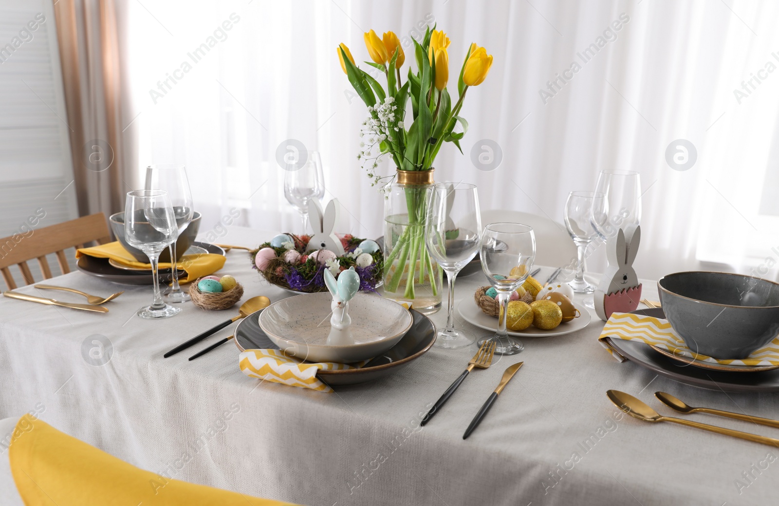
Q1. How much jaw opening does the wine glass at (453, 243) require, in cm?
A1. 7.6cm wide.

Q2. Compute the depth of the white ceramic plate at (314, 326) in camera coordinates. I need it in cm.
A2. Around 104.8cm.

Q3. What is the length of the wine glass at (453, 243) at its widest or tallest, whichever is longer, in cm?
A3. I'd say 22.8cm.

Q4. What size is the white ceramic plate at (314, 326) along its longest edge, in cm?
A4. 21.0cm or so.

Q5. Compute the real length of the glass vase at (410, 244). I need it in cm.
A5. Approximately 23.0cm.

